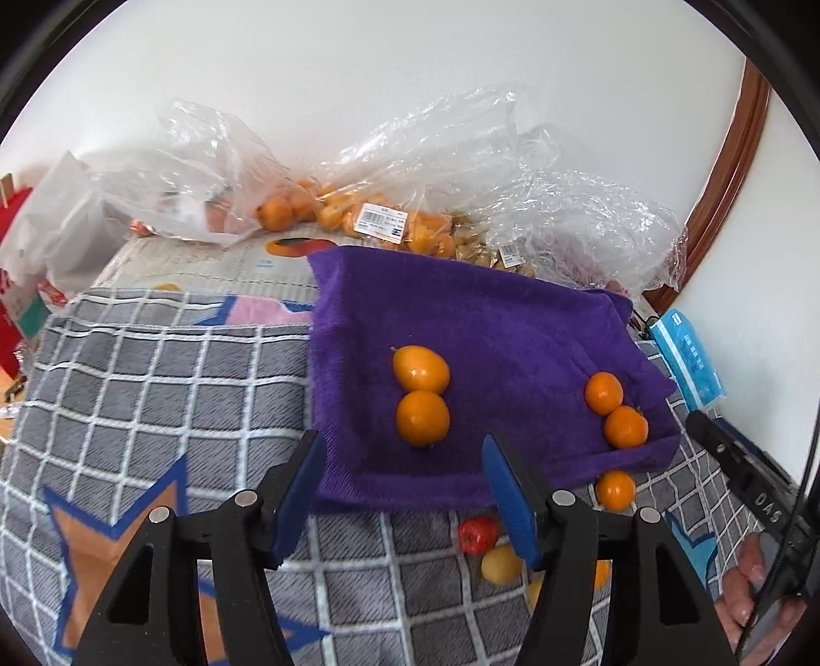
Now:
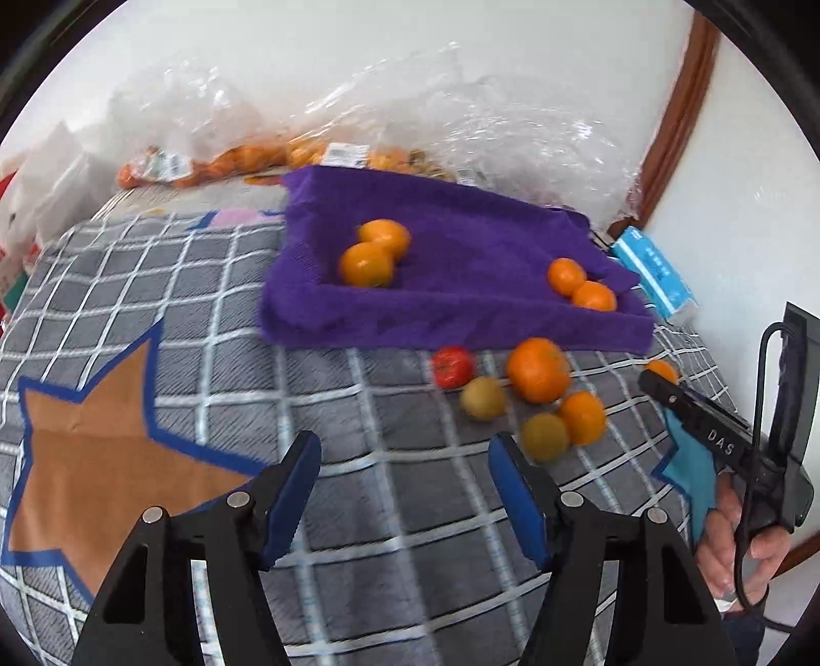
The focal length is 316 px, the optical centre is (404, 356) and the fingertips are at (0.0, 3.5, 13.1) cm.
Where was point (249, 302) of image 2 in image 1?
[277, 456]
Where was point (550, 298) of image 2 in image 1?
[584, 435]
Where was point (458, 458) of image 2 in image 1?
[470, 613]
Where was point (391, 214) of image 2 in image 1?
[430, 319]
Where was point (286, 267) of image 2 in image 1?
[319, 450]
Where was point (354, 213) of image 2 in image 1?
[389, 315]
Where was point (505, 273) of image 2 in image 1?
[543, 394]
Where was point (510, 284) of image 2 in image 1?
[547, 415]
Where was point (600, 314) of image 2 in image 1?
[630, 453]
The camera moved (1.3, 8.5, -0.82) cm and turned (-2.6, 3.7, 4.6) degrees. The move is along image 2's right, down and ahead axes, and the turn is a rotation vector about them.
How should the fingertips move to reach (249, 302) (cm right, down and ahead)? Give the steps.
In image 1: (277, 456)
Lens distortion: too large to triangulate
Depth by eye: about 16.7 cm
Right of the camera: about -9.1 cm
Down from the camera: about -3.1 cm
Offset = (right, down, depth) - fingertips = (-9.1, -3.1, 16.7) - (0.0, 3.5, 13.1) = (-9.1, -6.6, 3.6) cm
Is that point where the fingertips would close? no
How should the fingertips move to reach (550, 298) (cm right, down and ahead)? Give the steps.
In image 1: (584, 435)
Lens distortion: too large to triangulate
Depth by eye: about 26.0 cm
Right of the camera: about 13.2 cm
Down from the camera: about -5.2 cm
Offset = (right, down, depth) - fingertips = (13.2, -5.2, 26.0) - (0.0, 3.5, 13.1) = (13.2, -8.7, 12.9) cm
Is that point where the fingertips would close? no
